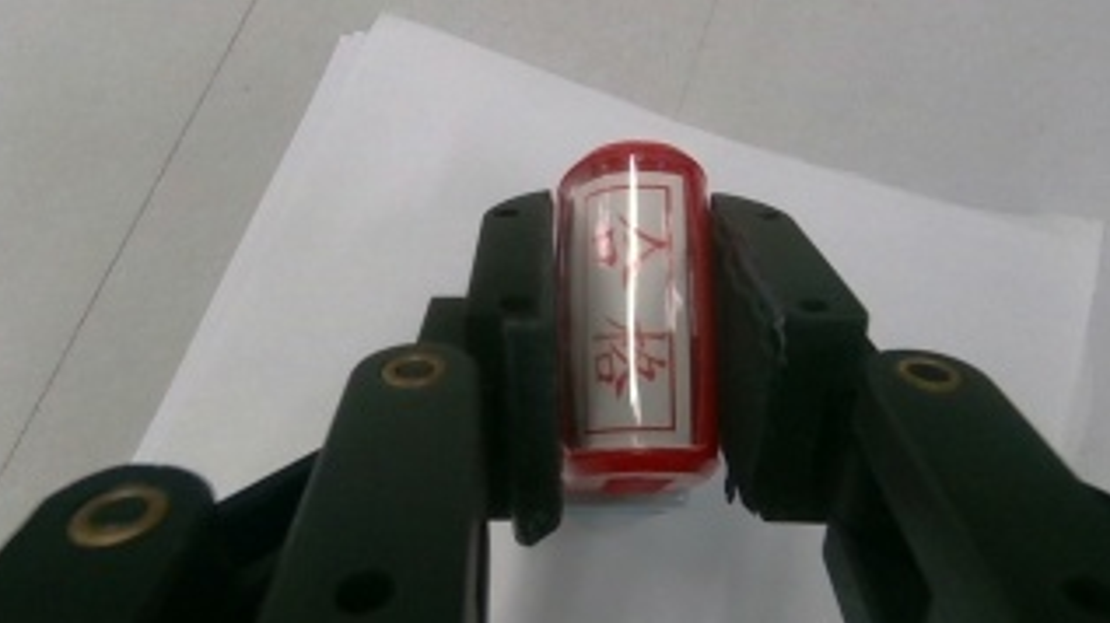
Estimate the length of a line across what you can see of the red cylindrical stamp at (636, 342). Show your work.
Physical span ≈ 4.9 cm
Endpoints: (628, 141), (643, 494)
Span in pixels = √((643 − 628)² + (494 − 141)²) = 353 px
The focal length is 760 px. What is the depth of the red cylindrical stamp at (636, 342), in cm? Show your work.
Distance from the camera = focal length × physical span / span in pixels = 760 × 4.9 / 353 = 10.5 cm
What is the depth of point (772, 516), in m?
0.09
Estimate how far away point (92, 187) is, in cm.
14.4
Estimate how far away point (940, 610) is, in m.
0.06
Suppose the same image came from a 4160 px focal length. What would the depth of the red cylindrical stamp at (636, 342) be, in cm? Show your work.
Distance from the camera = focal length × physical span / span in pixels = 4160 × 4.9 / 353 = 57.7 cm
